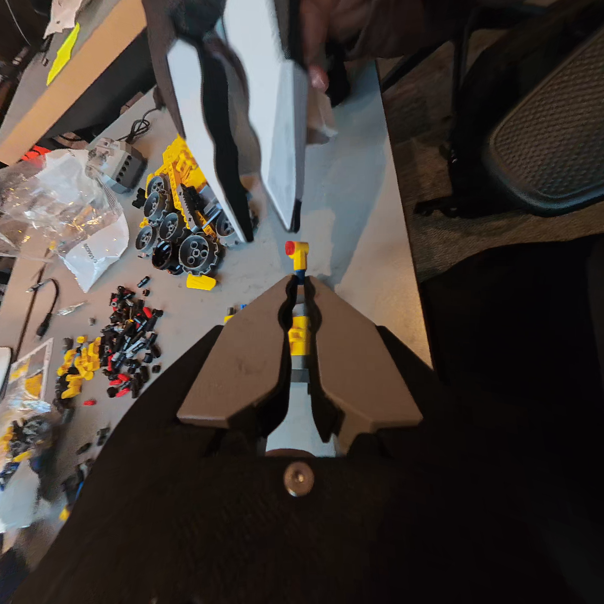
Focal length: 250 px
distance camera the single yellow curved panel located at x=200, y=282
0.223 m.
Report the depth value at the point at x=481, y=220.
0.754 m.
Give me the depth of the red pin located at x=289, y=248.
0.139 m.
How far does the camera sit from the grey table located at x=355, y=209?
0.176 m.
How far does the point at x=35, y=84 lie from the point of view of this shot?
0.471 m.
